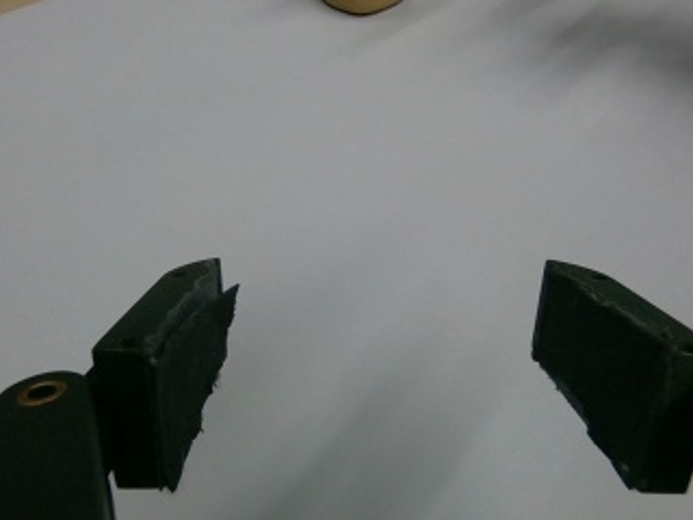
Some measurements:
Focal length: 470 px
Of the point at (572,70) and the point at (109,414), the shallower in depth is the point at (109,414).
Judging by eye, the point at (204,126) is 0.277 m from the camera.
distance from the point at (572,70) to the point at (109,414) is roughly 0.377 m
Comparing the point at (87,330) and the point at (289,213), the smaller distance from the camera belongs to the point at (87,330).
A string stretched from the point at (87,330) to the point at (289,213) would measure 0.107 m.
